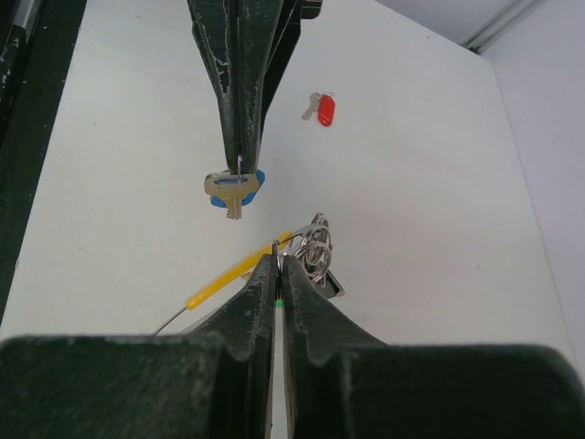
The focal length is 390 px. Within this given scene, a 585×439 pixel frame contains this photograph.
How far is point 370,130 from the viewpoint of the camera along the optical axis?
533 millimetres

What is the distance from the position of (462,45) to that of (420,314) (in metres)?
0.636

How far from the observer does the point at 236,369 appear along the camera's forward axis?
4.0cm

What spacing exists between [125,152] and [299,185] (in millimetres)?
182

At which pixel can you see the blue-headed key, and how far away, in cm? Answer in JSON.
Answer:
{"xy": [234, 188], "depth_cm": 17.1}

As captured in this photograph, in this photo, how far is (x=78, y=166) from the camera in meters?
0.328

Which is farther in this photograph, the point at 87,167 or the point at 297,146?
the point at 297,146

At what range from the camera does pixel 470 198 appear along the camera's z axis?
0.588 m

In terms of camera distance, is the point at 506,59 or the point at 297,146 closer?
the point at 297,146

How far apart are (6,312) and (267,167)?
10.35 inches

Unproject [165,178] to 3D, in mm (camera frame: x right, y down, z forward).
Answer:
(-118, -38, 364)

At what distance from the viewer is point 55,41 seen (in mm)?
368

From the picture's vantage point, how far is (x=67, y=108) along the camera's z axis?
34.1 cm

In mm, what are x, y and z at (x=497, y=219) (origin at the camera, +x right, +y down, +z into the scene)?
(313, -1, 605)

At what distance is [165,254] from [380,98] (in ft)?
1.277

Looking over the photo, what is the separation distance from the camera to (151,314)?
0.315 metres

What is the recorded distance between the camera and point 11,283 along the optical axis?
28.1 cm

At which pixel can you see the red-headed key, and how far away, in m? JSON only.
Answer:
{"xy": [324, 109], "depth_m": 0.495}

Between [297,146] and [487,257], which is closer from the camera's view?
[297,146]
